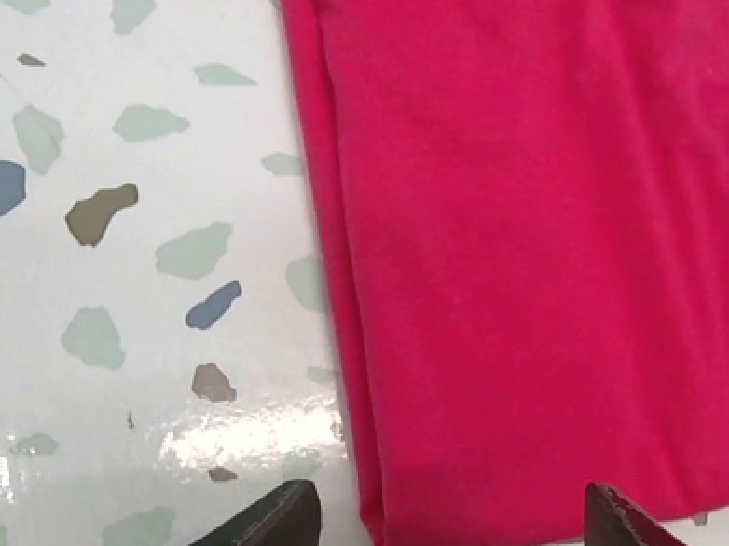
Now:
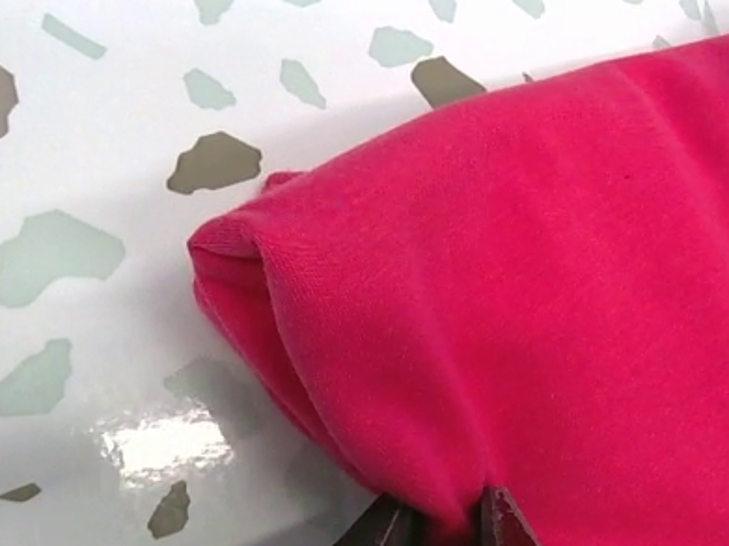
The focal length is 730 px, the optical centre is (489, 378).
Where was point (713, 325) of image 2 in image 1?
out of view
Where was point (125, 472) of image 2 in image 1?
out of view
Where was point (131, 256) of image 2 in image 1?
out of view
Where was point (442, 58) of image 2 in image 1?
out of view
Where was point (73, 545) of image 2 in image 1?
out of view
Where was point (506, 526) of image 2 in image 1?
on the gripper
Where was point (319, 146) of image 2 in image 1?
out of view
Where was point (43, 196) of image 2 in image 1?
out of view
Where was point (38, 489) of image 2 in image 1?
out of view
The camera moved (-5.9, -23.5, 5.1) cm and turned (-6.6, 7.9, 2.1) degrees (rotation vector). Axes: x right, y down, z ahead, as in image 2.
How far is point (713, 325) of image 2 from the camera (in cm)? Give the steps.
Match in image 1: out of view, so can't triangulate
Depth by eye ≈ 17.6 cm
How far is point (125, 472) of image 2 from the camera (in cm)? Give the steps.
Match in image 1: out of view, so can't triangulate
Depth by eye ≈ 12.6 cm
